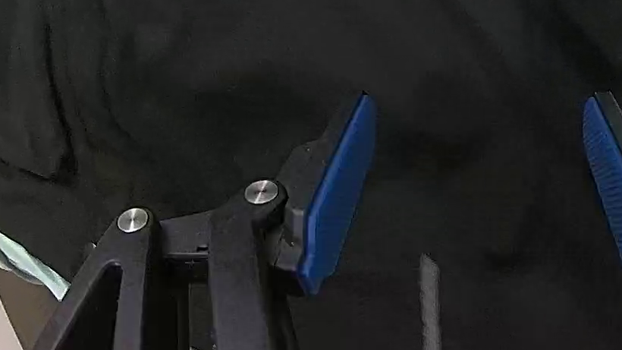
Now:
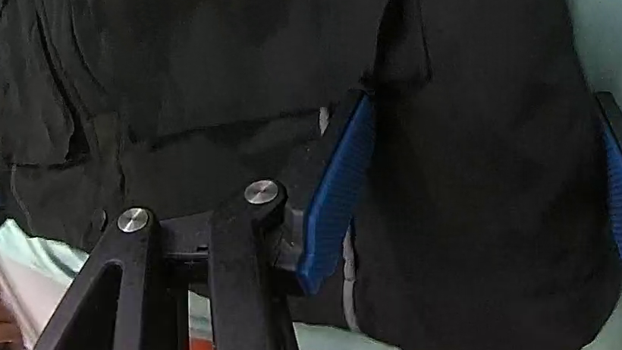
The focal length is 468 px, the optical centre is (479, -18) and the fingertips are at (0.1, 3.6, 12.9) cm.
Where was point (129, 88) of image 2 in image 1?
[169, 161]
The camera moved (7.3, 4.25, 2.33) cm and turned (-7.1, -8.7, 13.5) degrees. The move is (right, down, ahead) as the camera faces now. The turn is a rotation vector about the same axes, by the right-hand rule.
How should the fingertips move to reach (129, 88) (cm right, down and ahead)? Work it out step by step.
Same point in image 1: (169, 161)
Lens distortion: too large to triangulate
Depth by eye ≈ 16.3 cm
Right of the camera ≈ -15.8 cm
Down from the camera ≈ 4.8 cm
From the fingertips = (right, down, depth) - fingertips = (-15.8, 4.8, 16.3) - (0.1, 3.6, 12.9) = (-15.9, 1.2, 3.4) cm
Between the fingers? no
